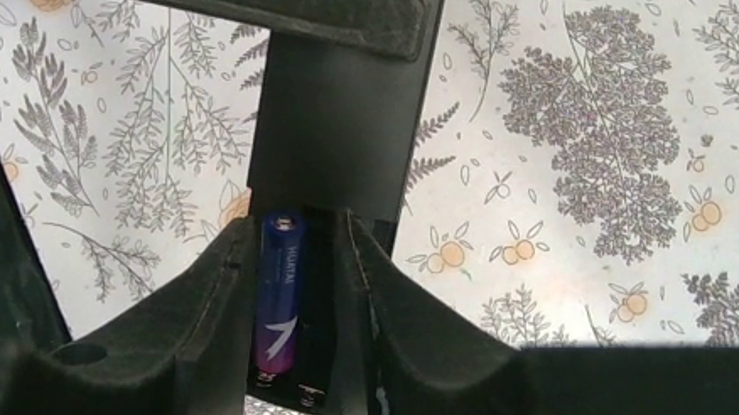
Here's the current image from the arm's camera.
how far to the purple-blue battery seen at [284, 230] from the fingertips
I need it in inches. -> 0.2 inches
